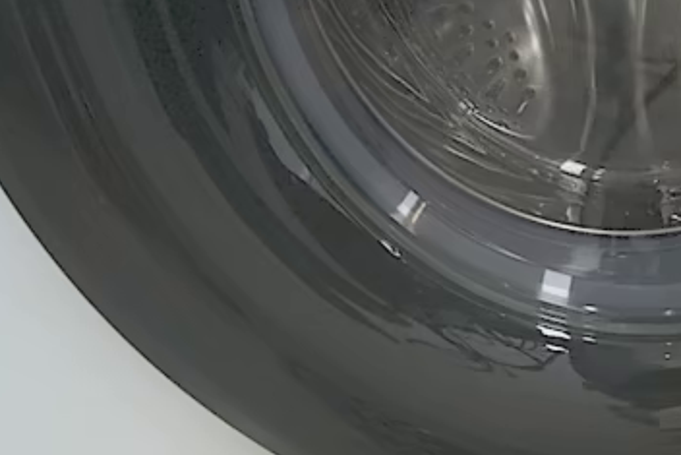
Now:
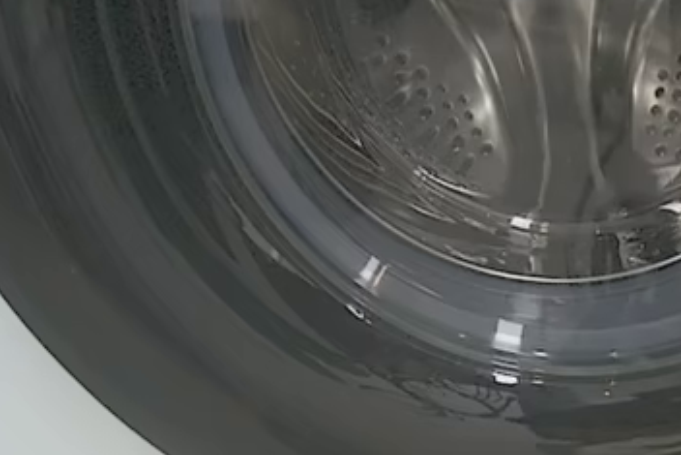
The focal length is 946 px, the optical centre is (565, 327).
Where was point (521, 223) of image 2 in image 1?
[567, 168]
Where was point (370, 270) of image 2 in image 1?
[408, 206]
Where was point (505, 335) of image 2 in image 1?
[552, 287]
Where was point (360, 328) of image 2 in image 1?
[397, 269]
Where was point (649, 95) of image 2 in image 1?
out of view
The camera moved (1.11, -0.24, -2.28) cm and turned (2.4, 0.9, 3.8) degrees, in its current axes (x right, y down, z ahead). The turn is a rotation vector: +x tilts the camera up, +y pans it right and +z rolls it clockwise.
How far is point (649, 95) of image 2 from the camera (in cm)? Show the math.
In image 1: out of view, so can't triangulate
Depth by eye ≈ 37.7 cm
